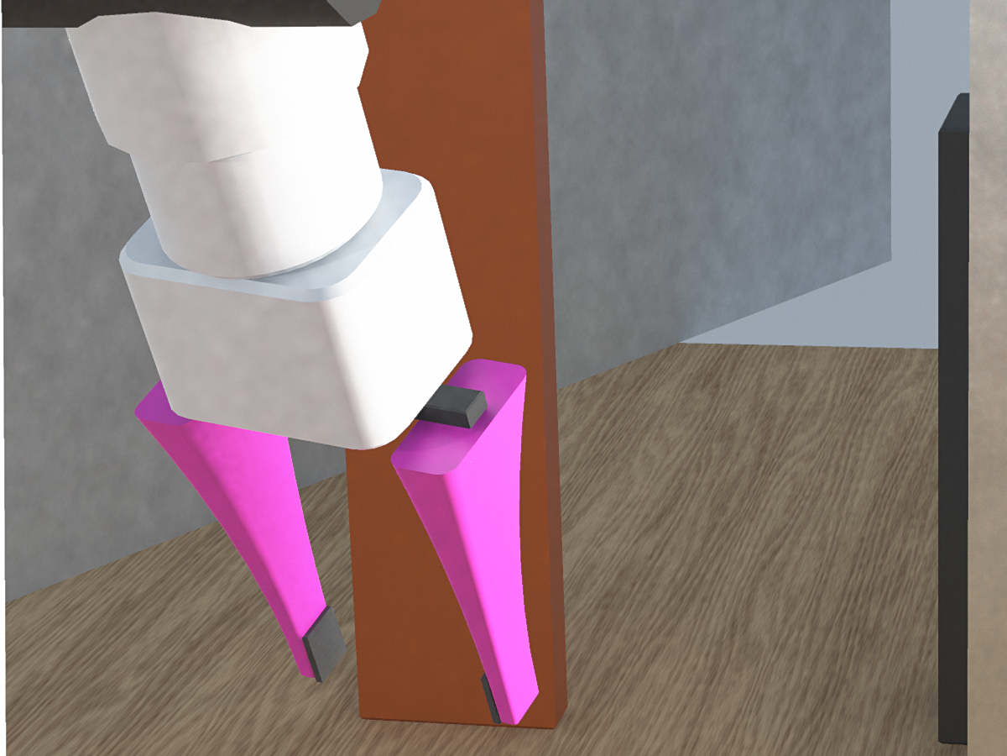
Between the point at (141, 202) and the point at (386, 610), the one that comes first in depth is the point at (386, 610).
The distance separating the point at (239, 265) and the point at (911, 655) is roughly 2.79 m.
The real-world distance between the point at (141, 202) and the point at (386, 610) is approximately 0.82 m.
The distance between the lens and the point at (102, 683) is 3.46 m.
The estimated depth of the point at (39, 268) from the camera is 3.72 m.
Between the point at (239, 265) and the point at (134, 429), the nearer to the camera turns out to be the point at (239, 265).
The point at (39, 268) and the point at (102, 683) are 0.57 m apart.
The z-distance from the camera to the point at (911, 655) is 3.45 m.
